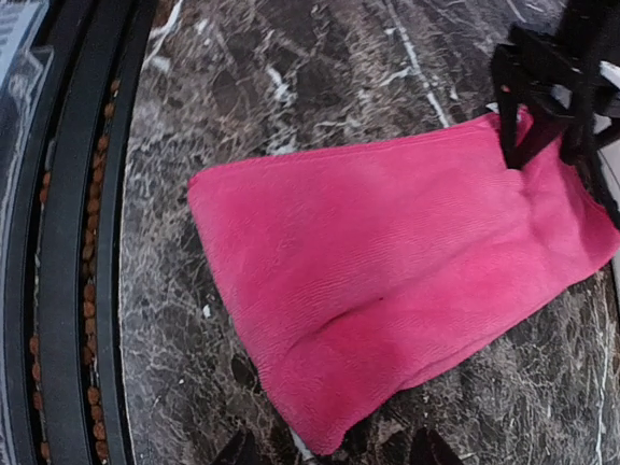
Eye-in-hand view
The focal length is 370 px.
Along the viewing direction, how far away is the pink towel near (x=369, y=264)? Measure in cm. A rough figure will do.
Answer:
Maybe 17 cm.
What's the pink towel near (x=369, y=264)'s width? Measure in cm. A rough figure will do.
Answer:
13 cm
